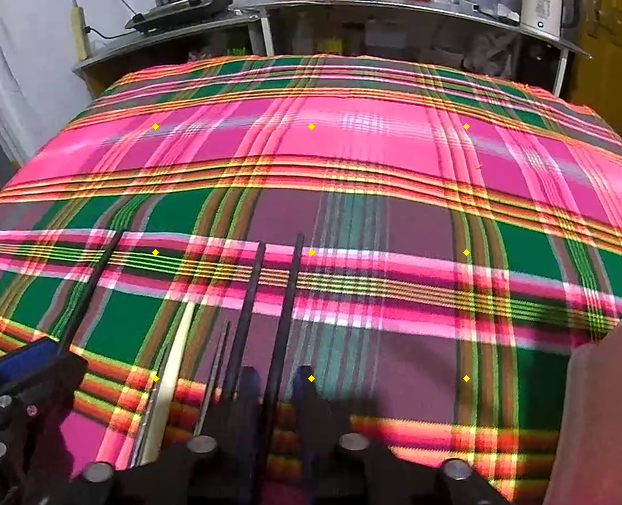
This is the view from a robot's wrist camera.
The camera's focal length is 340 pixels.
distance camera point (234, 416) 0.083 m
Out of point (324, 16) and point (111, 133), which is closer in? point (111, 133)
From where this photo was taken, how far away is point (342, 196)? 0.183 m
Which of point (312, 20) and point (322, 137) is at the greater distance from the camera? point (312, 20)
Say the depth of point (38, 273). 0.169 m
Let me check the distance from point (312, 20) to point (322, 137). 1.201 m
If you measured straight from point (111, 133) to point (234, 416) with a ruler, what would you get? 0.325 m
